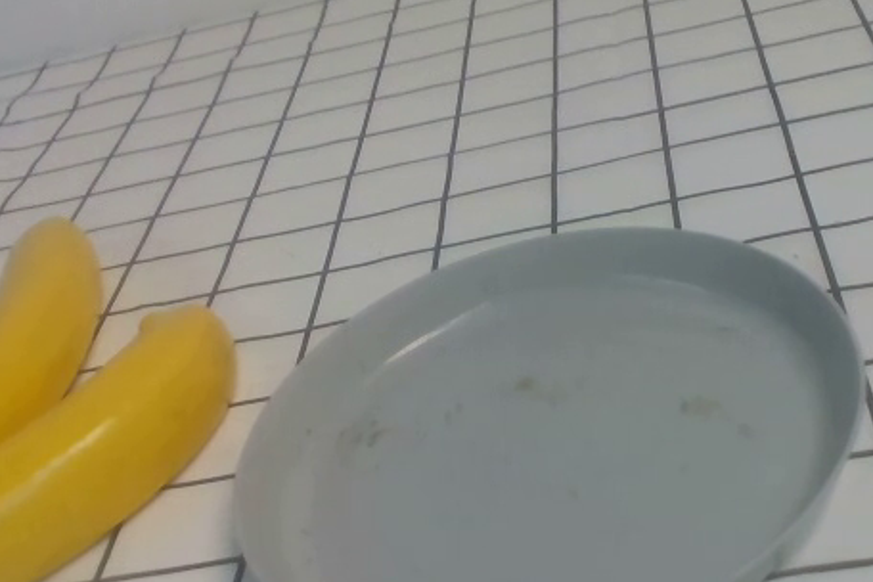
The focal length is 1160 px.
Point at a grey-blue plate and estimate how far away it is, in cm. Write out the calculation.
Location: (546, 452)
Opposite edges: (234, 501), (859, 411)
Apparent span = √((859 − 234)² + (501 − 411)²) = 631 px
Physical span ≈ 18.4 cm
Distance = focal length × physical span / apparent span = 1160 × 18.4 / 631 = 33.8 cm
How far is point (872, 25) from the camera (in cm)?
52.9
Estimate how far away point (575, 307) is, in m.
0.411
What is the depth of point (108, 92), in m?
0.691
